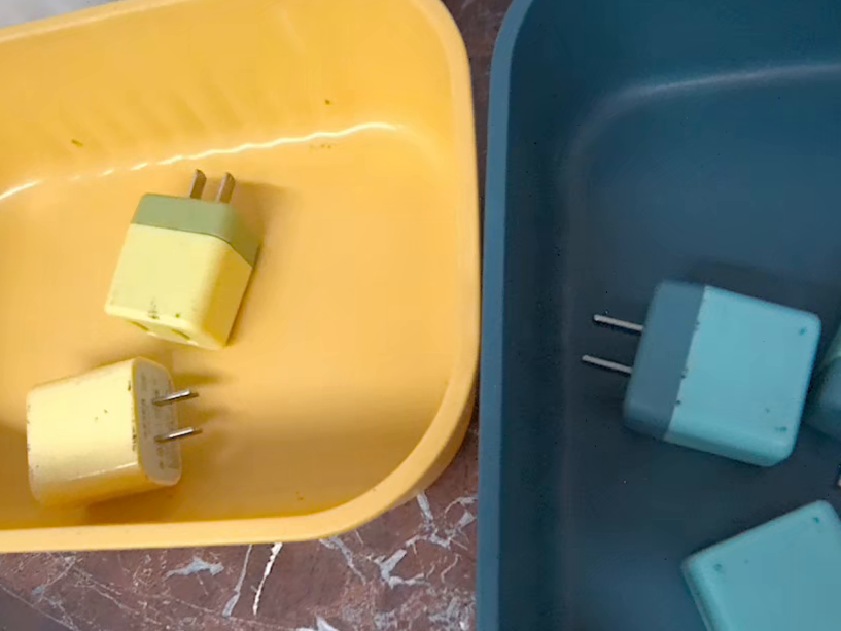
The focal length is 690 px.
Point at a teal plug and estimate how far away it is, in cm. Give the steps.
Location: (717, 375)
Edges: (677, 443), (717, 288)
Size in pixels = sqrt((717 - 677)^2 + (443 - 288)^2) = 160 px
Physical size: about 4.3 cm
Distance from the camera = focal length * physical size / size in pixels = 690 * 4.3 / 160 = 18.5 cm
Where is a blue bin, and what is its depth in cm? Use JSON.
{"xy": [820, 71], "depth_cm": 23.0}
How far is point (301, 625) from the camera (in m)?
0.235
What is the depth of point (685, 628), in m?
0.204
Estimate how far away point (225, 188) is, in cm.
26.2
